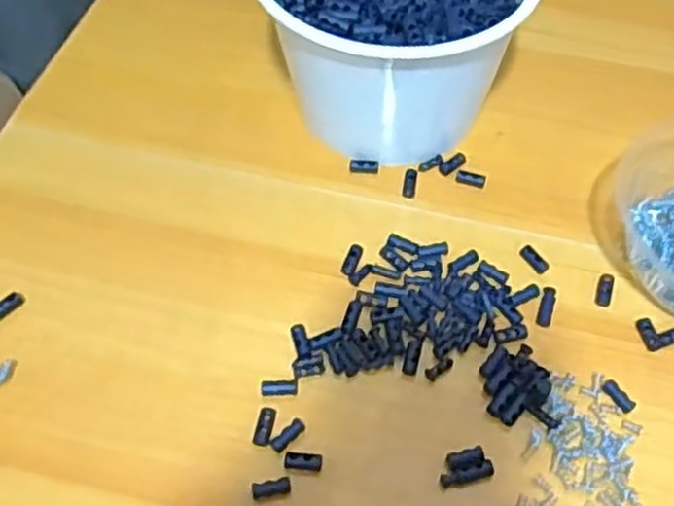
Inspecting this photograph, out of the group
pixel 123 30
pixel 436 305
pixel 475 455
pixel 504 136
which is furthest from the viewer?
pixel 123 30

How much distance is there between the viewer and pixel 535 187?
0.481 metres

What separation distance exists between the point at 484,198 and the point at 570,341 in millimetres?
106

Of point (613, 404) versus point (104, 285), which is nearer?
point (613, 404)

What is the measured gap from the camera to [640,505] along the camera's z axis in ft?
1.207

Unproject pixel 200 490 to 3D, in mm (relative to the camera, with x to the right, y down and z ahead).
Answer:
(-65, 114, 382)

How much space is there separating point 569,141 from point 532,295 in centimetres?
12.9

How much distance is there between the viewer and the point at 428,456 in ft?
1.273

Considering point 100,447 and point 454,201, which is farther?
point 454,201

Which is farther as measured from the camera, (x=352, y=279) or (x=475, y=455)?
(x=352, y=279)

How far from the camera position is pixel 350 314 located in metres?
0.429

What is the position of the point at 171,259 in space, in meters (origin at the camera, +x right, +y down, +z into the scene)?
(-0.094, 0.004, 0.457)

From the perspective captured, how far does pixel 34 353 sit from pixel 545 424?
272 millimetres

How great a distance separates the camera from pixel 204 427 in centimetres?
39.8

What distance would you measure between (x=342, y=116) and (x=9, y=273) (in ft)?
0.696

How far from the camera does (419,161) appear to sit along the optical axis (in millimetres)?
491

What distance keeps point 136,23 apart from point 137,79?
0.159 feet

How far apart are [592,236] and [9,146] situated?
1.203 ft

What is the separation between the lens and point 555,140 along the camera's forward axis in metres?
0.505

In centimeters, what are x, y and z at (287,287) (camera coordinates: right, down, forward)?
(-2.7, 1.9, 44.2)

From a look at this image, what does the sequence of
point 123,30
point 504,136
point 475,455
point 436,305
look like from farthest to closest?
point 123,30 → point 504,136 → point 436,305 → point 475,455

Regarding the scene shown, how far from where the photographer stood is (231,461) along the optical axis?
388 mm

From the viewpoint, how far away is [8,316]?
43.7 cm
